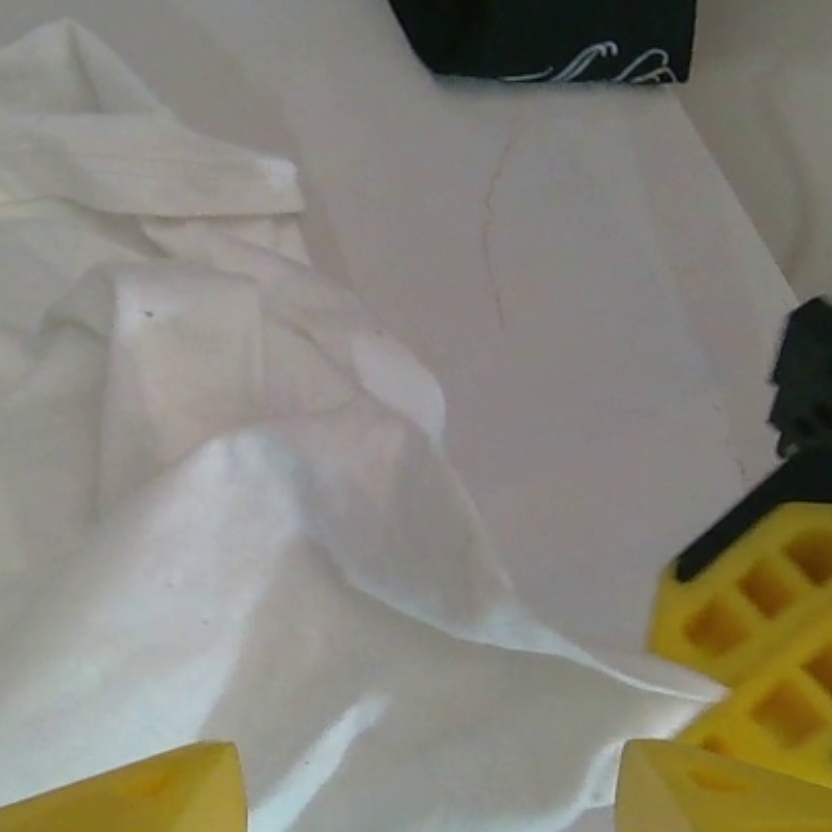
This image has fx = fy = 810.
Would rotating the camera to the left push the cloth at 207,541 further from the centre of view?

no

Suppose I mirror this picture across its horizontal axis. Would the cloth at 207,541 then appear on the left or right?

left

